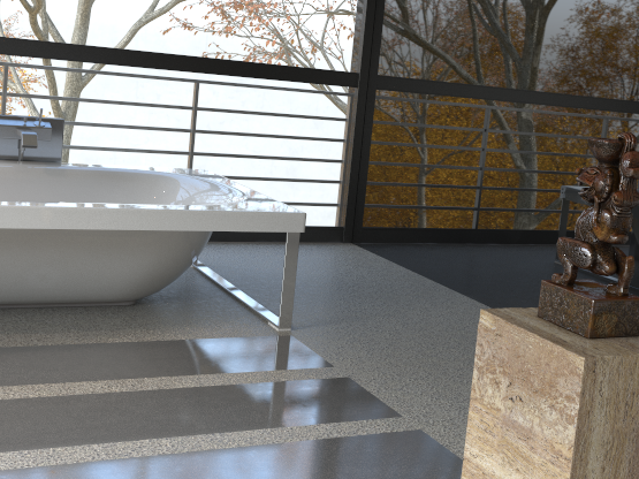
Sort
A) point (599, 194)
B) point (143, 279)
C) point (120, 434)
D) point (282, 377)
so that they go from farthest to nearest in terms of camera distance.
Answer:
point (143, 279) → point (282, 377) → point (120, 434) → point (599, 194)

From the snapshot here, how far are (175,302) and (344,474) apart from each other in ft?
6.37

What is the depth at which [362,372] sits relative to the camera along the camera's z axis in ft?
12.7

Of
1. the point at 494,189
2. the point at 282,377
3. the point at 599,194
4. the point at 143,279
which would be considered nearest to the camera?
the point at 599,194

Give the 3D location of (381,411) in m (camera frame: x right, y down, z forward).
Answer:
(0.21, 0.57, 3.46)

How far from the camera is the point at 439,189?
18.3 feet

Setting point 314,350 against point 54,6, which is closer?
point 314,350

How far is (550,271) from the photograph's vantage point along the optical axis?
15.2 feet

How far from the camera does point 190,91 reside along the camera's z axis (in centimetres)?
764

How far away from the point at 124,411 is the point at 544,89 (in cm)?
250

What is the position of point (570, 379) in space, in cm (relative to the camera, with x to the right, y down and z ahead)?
(43, 24, 173)

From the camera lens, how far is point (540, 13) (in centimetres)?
472

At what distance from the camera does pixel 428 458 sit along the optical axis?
3.08m

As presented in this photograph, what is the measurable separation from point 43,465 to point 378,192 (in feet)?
12.0

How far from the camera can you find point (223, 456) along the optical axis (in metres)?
2.99

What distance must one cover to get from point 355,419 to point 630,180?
1.76m

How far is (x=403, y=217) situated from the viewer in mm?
5931

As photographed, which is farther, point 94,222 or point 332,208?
point 332,208

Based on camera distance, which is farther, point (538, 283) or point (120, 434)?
point (538, 283)

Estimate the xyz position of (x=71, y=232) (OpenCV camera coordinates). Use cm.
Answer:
(-96, -3, 413)

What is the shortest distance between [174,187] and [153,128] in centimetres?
411

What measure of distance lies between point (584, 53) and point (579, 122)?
12.2 inches

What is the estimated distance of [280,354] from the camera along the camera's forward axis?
402 centimetres
